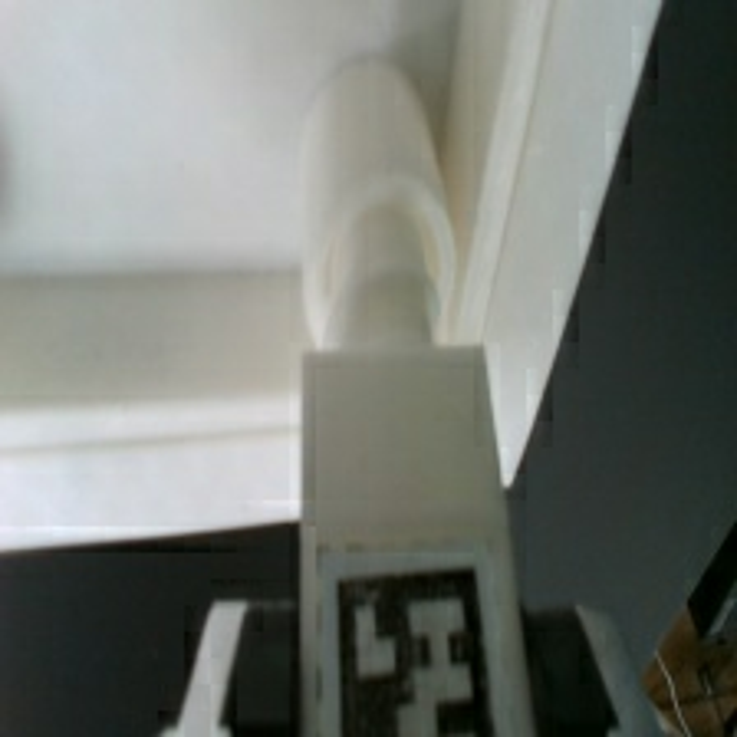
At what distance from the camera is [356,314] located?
8.6 cm

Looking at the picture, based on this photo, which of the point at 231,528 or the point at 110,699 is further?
the point at 110,699

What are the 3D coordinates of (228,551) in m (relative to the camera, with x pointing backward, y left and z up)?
(-0.190, 0.053, -0.039)

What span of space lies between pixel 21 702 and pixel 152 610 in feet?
0.217

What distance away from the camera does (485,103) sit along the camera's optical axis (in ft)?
0.343

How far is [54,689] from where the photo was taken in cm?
21.1

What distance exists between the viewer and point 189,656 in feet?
0.710

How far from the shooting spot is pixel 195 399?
12.1 centimetres

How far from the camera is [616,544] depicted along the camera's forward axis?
23.3 centimetres

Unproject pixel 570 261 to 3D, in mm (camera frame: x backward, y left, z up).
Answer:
(-117, -44, 13)

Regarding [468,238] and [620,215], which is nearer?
[468,238]

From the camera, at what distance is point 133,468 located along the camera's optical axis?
12.4 cm

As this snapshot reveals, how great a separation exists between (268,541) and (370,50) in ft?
0.372

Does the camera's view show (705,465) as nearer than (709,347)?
No

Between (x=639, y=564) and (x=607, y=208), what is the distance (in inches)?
5.34

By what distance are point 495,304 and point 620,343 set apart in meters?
0.080

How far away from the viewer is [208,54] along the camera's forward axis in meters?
0.113

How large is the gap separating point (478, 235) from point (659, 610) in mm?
221

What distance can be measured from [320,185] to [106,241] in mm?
57

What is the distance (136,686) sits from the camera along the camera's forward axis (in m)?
0.219

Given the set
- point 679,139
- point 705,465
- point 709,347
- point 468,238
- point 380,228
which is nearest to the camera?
point 380,228

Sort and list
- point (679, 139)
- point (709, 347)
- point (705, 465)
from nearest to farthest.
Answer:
point (679, 139) < point (709, 347) < point (705, 465)

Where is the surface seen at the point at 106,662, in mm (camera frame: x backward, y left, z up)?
(-208, 106, -67)
